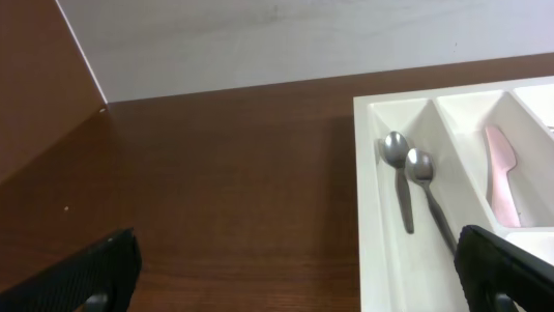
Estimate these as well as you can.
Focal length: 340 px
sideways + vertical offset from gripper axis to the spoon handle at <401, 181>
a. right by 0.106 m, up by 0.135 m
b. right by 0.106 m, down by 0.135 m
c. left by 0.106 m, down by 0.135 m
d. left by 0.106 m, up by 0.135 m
b
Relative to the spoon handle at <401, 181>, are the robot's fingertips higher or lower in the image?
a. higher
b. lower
b
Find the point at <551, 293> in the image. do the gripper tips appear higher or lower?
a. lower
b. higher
b
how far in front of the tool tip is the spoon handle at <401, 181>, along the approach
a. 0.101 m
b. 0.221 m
b
